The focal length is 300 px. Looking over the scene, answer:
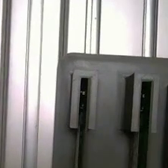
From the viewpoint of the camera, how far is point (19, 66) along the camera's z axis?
0.672 feet

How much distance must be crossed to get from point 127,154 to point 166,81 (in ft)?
0.181

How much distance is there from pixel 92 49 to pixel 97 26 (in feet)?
0.053

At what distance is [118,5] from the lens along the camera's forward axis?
21.4cm

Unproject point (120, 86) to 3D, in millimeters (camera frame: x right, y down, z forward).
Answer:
(24, 2, 200)

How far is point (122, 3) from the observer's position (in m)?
0.215

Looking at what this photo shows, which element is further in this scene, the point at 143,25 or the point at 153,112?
the point at 143,25

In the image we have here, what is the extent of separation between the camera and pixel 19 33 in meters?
0.208

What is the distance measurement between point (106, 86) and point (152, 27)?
5.4cm

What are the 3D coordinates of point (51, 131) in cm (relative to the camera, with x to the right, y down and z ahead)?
(-2.3, 3.3, 19.9)

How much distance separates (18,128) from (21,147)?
14 mm

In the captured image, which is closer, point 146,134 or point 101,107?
point 146,134

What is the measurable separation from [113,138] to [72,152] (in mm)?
29

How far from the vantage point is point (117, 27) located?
212mm

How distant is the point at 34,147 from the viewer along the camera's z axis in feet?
0.655

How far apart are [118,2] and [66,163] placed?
4.58 inches

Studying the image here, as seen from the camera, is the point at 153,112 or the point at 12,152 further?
the point at 12,152

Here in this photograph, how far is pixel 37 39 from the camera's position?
209 millimetres

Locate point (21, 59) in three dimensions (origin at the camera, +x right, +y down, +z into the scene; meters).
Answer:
(-0.044, -0.017, 0.206)

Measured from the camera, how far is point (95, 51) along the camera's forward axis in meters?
0.210

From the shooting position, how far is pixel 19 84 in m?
0.203
